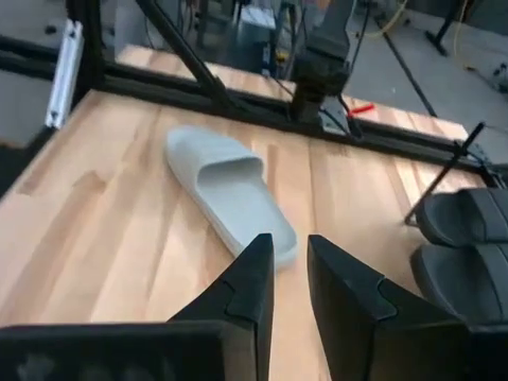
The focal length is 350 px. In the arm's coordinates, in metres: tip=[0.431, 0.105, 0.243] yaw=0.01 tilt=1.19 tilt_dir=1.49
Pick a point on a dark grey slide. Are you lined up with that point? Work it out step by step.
Dark grey slide: pixel (492, 281)
Where the gripper would land if lowered vertically: below the image
Gap right in the image ≈ 0.253 m
Gap up in the image ≈ 0.118 m
Image right, in the arm's axes = (cos(yaw), sin(yaw)) = (cos(0.01), sin(0.01)) = (1.000, 0.010)
Image up, in the arm's axes = (-sin(yaw), cos(yaw)) = (-0.010, 1.000)
Move = gap right * image right + gap up * image up = 0.253 * (1.000, 0.010) + 0.118 * (-0.010, 1.000) = (0.252, 0.121) m
Target = tip + move = (0.431, 0.105) + (0.252, 0.121) = (0.683, 0.226) m
Length of the move = sqrt(0.252^2 + 0.121^2) = 0.280 m
Lined up (within 0.02 m)? 0.280 >= 0.02, so no
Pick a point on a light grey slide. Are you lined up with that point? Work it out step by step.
Light grey slide: pixel (216, 168)
Where the gripper would land if lowered vertically: below the image
Gap right in the image ≈ -0.030 m
Gap up in the image ≈ 0.272 m
Image right, in the arm's axes = (cos(yaw), sin(yaw)) = (cos(0.01), sin(0.01)) = (1.000, 0.010)
Image up, in the arm's axes = (-sin(yaw), cos(yaw)) = (-0.010, 1.000)
Move = gap right * image right + gap up * image up = -0.030 * (1.000, 0.010) + 0.272 * (-0.010, 1.000) = (-0.033, 0.272) m
Target = tip + move = (0.431, 0.105) + (-0.033, 0.272) = (0.398, 0.377) m
Length of the move = sqrt((-0.033)^2 + 0.272^2) = 0.274 m
Lined up (within 0.02 m)? 0.274 >= 0.02, so no
